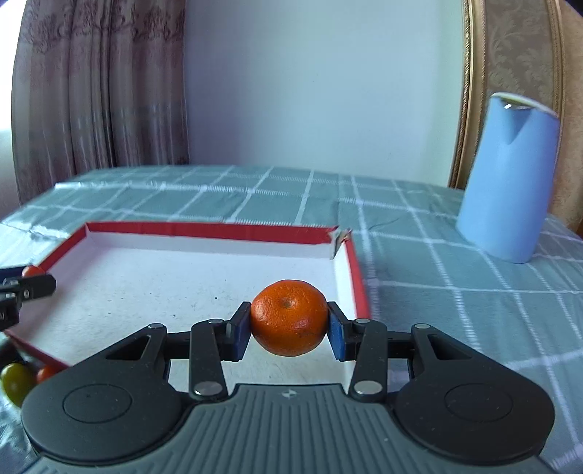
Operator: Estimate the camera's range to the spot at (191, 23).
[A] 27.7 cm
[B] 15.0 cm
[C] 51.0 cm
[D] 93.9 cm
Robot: [D] 93.9 cm
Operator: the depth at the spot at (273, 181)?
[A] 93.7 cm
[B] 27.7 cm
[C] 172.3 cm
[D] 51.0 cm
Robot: [D] 51.0 cm
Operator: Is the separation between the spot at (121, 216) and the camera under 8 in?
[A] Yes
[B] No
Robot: [B] No
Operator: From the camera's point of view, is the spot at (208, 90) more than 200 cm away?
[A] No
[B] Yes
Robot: [A] No
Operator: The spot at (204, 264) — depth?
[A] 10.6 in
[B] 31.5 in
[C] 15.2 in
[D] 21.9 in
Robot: [A] 10.6 in
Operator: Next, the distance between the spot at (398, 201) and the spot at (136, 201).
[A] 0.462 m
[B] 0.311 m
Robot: [A] 0.462 m
